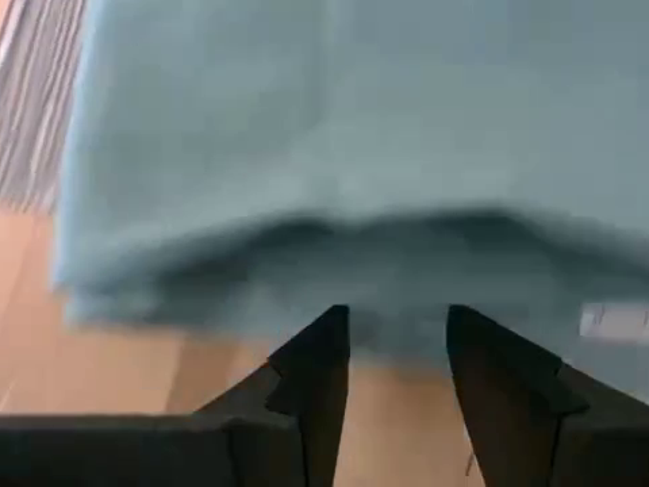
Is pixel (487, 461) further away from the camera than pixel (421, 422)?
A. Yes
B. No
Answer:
B
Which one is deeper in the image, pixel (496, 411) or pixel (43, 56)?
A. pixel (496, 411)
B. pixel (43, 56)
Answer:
B
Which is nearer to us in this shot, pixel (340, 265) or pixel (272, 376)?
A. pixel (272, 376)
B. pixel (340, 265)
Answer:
A
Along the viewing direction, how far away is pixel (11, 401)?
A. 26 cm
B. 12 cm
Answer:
B
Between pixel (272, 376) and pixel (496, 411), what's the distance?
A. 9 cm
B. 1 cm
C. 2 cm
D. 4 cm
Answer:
D
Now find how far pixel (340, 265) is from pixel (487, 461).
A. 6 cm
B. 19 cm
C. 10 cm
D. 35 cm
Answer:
A
